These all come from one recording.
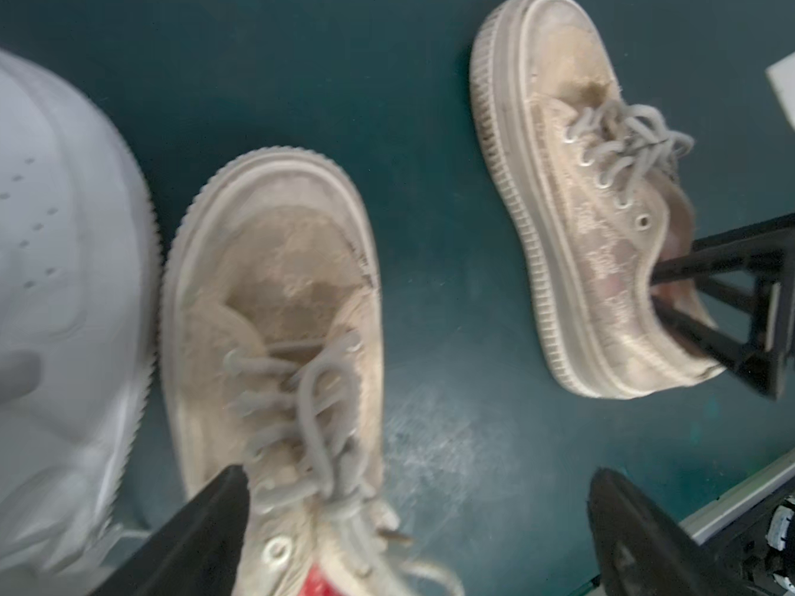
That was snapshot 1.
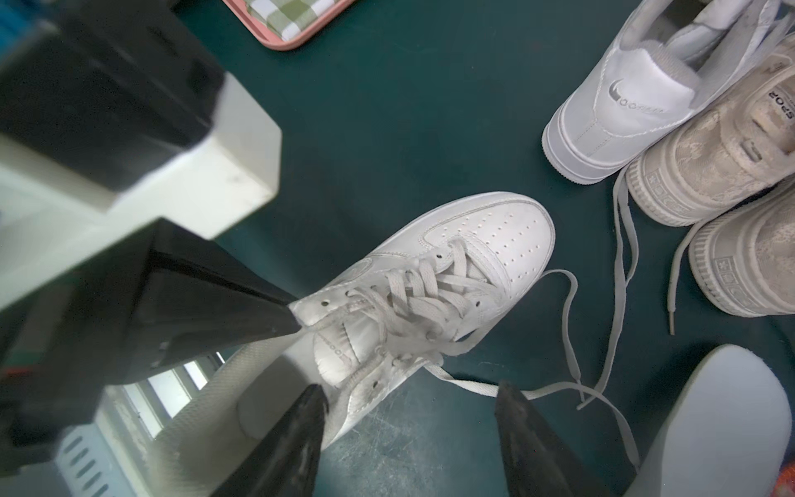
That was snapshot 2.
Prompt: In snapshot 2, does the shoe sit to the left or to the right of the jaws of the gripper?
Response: right

